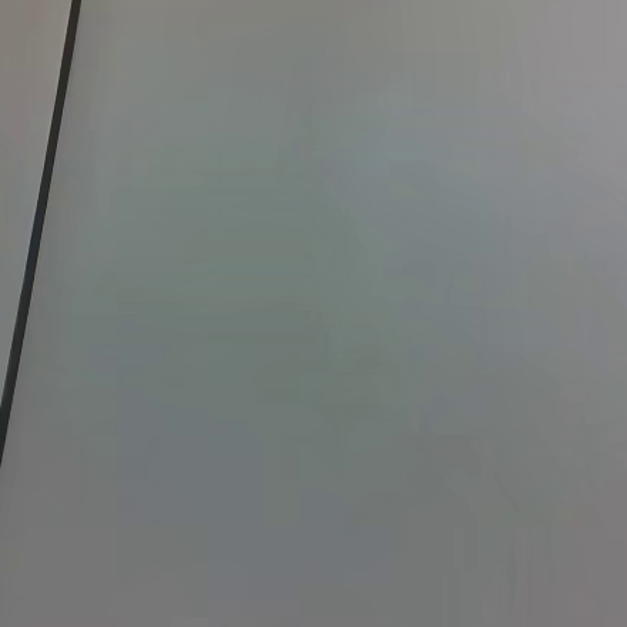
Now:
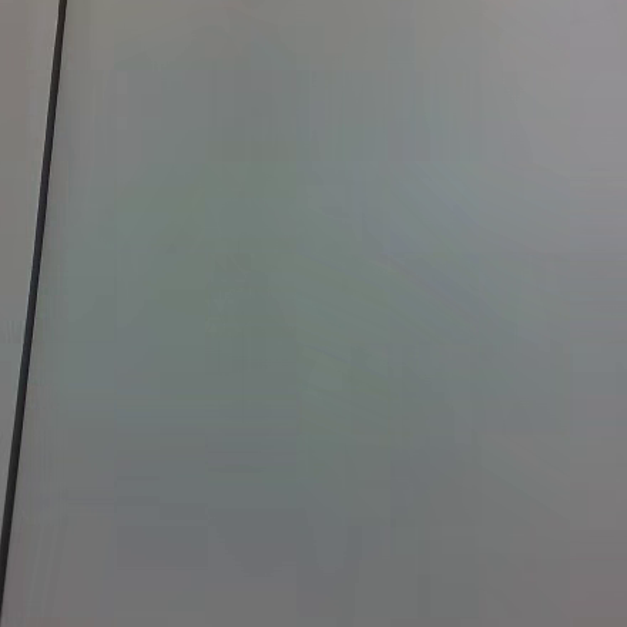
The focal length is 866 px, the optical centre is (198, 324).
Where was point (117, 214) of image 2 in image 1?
[157, 51]
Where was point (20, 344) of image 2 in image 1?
[37, 190]
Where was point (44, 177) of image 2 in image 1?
[76, 3]
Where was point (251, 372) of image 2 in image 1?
[299, 241]
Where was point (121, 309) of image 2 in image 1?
[154, 160]
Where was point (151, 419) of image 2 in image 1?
[180, 285]
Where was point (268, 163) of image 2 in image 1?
[337, 3]
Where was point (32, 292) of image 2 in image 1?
[53, 133]
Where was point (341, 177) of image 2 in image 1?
[422, 25]
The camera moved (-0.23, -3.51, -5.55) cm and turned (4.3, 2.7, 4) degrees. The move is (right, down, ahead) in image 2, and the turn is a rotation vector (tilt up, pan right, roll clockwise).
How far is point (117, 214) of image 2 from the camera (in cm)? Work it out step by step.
In image 1: (157, 51)
Lens distortion: small
Without the rotation = (157, 51) rotated by (-4.3, -2.7, -4) degrees = (101, 125)
Shift in y = 125 − 214 = -89 px
Pixels from centre = 125 − 324 = -199 px
Depth = (focal length × move down − pixels from centre × move ahead) ÷ shift = (866 × (-3.51) − (-199) × (-5.55)) ÷ (-89) = (-3039.66 − 1104.45) ÷ (-89) = -4144.11 ÷ (-89) = 46.6 cm
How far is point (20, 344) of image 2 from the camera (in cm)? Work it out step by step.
In image 1: (37, 190)
Lens distortion: small
Without the rotation = (37, 190) rotated by (-4.3, -2.7, -4) degrees = (-11, 268)
Shift in y = 268 − 344 = -76 px
Pixels from centre = 268 − 324 = -56 px
Depth = (focal length × move down − pixels from centre × move ahead) ÷ shift = (866 × (-3.51) − (-56) × (-5.55)) ÷ (-76) = (-3039.66 − 310.8) ÷ (-76) = -3350.46 ÷ (-76) = 44.1 cm
